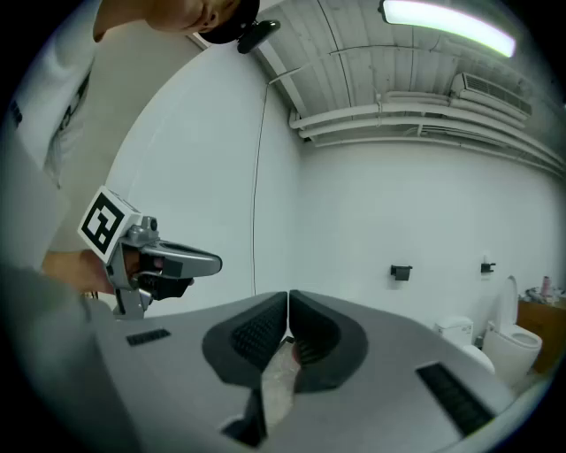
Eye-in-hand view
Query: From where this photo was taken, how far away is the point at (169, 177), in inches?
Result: 15.9 inches
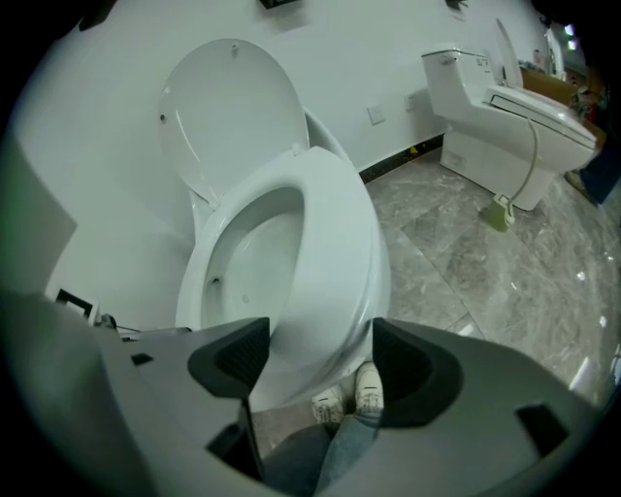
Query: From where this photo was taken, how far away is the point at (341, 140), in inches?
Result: 24.1 inches
